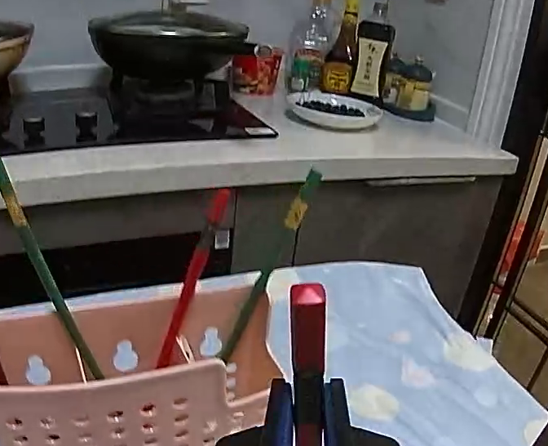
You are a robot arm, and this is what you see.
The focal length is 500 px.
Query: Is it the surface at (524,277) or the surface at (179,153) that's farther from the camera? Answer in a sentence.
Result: I think the surface at (524,277).
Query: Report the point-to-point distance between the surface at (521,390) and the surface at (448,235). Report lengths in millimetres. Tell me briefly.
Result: Straight line: 634 mm.
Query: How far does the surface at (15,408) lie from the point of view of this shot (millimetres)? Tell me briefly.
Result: Estimated at 219 mm.
